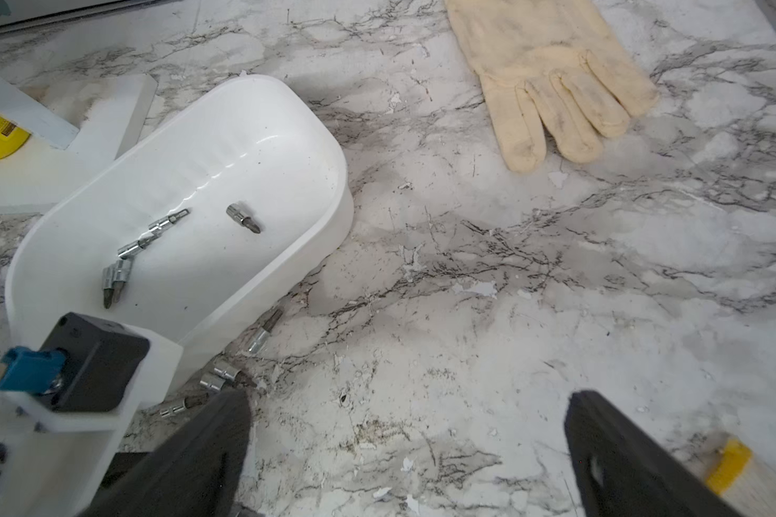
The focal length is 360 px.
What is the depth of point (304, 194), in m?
0.318
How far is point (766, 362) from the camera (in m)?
0.222
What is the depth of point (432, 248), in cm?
28.4
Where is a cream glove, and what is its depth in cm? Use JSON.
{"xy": [536, 52], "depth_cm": 32.6}
